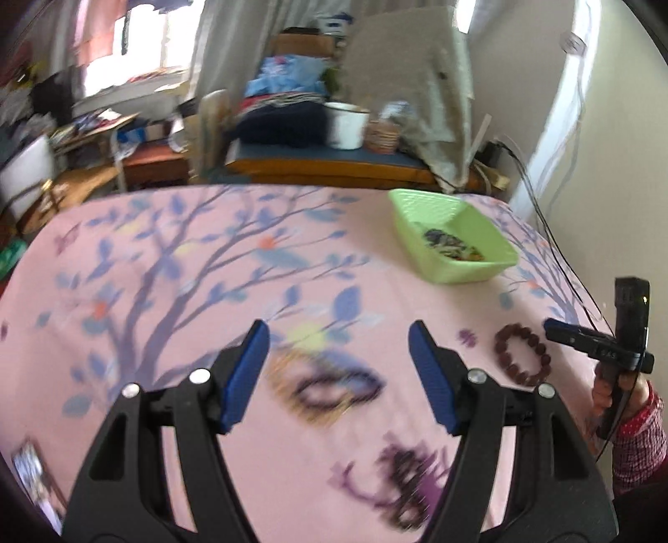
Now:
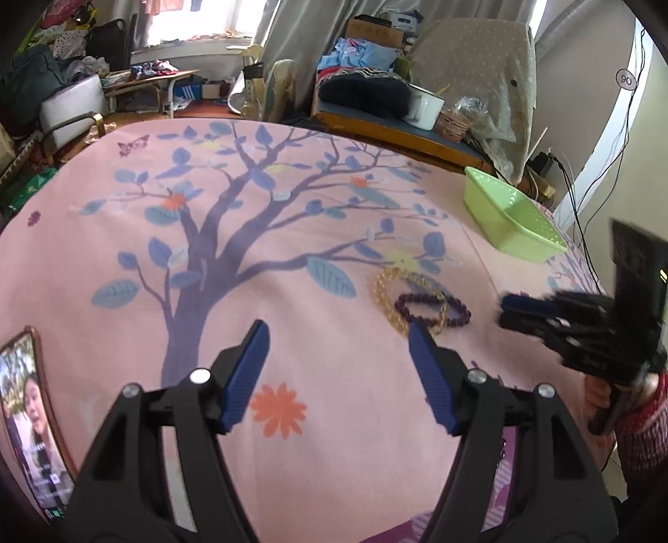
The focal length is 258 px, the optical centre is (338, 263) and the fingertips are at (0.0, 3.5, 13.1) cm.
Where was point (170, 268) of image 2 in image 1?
[108, 381]
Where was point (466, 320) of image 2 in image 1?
[377, 392]
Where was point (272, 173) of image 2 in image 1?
[179, 257]
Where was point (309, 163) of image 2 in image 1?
[218, 231]
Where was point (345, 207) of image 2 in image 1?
[247, 285]
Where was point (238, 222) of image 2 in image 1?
[150, 326]
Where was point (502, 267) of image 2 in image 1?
[436, 305]
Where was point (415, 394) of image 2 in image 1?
[316, 475]
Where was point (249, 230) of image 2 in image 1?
[158, 335]
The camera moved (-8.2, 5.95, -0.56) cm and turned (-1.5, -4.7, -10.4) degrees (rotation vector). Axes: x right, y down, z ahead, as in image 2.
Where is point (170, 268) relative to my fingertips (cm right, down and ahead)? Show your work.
Match in image 1: (108, 381)
Lens distortion: too large to triangulate
Depth ≈ 16.4 cm
Right of the camera ≈ -12.6 cm
Down from the camera ≈ 0.4 cm
From the fingertips = (right, down, depth) − fingertips = (-12.6, 0.4, 16.4) − (0.0, 3.5, 13.1) = (-12.6, -3.1, 3.3) cm
Between the fingers? no
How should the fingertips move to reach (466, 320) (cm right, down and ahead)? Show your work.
Match in image 1: (377, 392)
Lens distortion: too large to triangulate
Depth ≈ 20.4 cm
Right of the camera ≈ 11.4 cm
Down from the camera ≈ 5.1 cm
From the fingertips = (right, down, depth) − fingertips = (11.4, 5.1, 20.4) − (0.0, 3.5, 13.1) = (11.4, 1.6, 7.3) cm
Between the fingers? no
